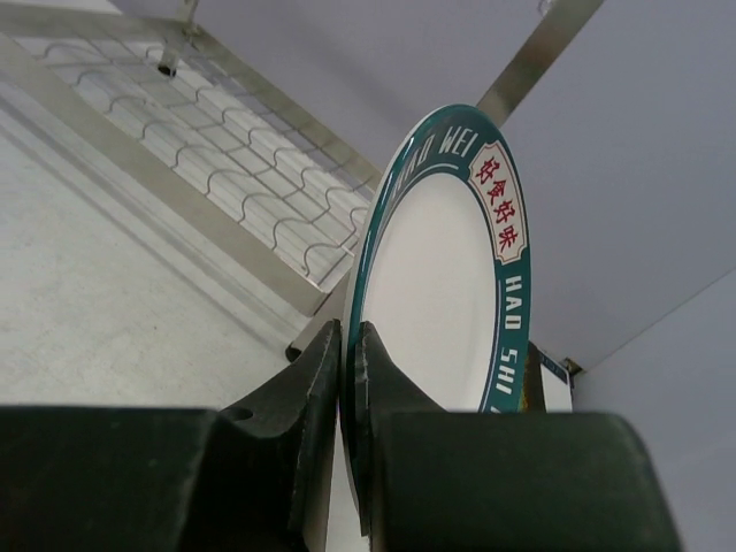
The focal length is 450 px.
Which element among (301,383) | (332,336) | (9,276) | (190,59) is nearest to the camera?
(301,383)

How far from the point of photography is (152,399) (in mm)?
293

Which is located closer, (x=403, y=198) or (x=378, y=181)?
(x=403, y=198)

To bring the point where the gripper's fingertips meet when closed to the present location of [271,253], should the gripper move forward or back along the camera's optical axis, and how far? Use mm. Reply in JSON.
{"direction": "forward", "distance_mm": 192}

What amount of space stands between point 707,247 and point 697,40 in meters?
0.253

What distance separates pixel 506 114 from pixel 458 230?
81mm

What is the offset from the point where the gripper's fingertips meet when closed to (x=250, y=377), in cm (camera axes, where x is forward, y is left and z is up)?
(19.9, 8.5, -5.7)

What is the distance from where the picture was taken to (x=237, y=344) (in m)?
0.363

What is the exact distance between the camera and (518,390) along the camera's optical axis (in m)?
0.278

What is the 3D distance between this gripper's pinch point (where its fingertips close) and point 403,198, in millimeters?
64

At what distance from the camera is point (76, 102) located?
1.125 feet

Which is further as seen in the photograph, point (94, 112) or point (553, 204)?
point (553, 204)

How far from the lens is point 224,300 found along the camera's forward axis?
38.7cm

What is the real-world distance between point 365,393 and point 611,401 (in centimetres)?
64.0

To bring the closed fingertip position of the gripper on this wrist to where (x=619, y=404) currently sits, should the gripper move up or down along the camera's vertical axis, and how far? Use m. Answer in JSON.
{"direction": "down", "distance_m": 0.146}

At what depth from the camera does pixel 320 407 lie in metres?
0.090

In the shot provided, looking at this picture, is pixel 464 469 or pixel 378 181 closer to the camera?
pixel 464 469

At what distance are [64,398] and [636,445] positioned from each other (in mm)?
311

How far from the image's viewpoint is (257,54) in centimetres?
65.7

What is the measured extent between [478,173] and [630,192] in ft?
1.509

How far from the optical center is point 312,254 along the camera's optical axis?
50.6cm

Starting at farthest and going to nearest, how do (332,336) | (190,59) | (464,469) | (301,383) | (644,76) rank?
(190,59), (644,76), (332,336), (301,383), (464,469)

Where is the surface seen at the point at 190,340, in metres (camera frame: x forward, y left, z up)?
(0.341, 0.135, -0.044)

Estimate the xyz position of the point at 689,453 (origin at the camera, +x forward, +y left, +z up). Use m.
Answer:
(0.458, -0.330, -0.176)

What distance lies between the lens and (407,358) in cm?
20.4

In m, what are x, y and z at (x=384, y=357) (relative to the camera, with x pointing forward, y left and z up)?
(0.111, -0.004, -0.018)

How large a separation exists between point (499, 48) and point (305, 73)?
0.890 feet
